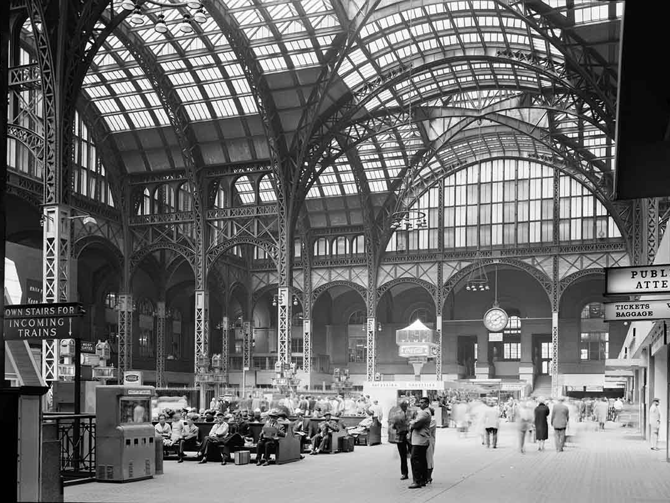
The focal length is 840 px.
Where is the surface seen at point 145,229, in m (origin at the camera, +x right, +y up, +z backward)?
(-10.14, 1.16, -45.07)

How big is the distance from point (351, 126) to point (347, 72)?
3.29 meters

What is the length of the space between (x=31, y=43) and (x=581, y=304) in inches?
1452

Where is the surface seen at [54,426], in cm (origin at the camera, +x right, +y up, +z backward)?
(-400, -249, -1196)

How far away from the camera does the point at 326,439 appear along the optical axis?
2252 centimetres

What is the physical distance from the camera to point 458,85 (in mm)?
42935

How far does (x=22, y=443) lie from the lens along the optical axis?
7900 mm

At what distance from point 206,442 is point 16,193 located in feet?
66.3

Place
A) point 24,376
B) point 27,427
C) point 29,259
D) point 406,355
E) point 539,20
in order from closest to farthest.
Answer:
point 27,427 < point 24,376 < point 539,20 < point 29,259 < point 406,355

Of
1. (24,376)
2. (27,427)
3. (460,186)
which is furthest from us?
(460,186)

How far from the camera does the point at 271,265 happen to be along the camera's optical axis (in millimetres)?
55970

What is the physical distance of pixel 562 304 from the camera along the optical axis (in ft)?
182

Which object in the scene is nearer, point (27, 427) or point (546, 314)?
point (27, 427)

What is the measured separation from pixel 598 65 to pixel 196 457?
19875 millimetres

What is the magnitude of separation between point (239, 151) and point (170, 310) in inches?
597

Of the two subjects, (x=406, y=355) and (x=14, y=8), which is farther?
(x=406, y=355)

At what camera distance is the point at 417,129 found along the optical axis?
45155 mm

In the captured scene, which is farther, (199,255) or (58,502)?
(199,255)

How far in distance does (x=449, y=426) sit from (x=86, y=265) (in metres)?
21.6

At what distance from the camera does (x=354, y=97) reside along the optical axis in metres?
40.8

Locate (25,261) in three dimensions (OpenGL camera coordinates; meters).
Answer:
(-13.20, -0.44, -35.82)

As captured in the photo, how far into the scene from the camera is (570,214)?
5056 centimetres

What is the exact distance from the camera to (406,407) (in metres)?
16.8
